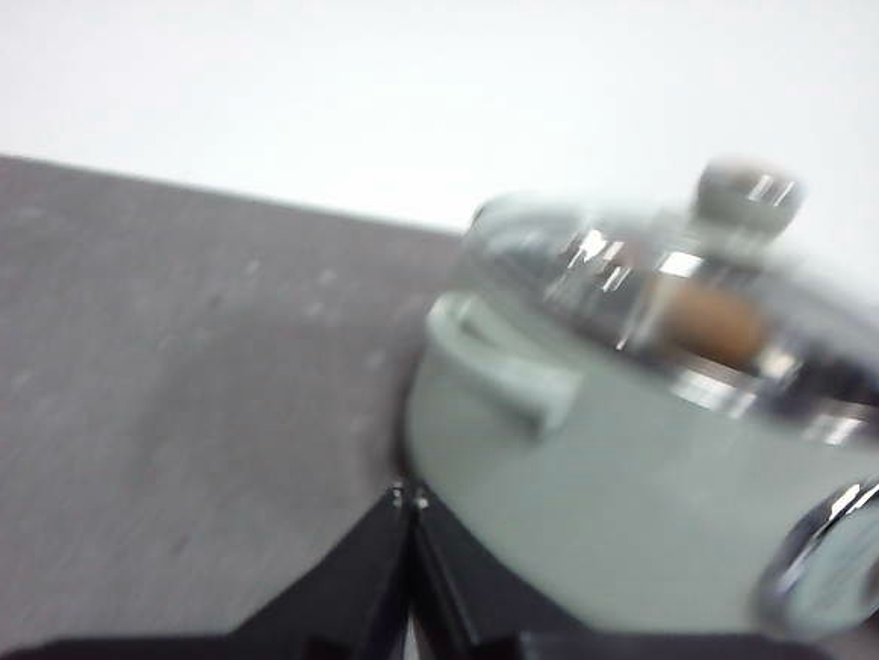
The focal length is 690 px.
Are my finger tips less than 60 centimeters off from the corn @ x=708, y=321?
yes

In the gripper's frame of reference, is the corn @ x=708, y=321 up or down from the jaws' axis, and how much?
down 4.1 centimeters

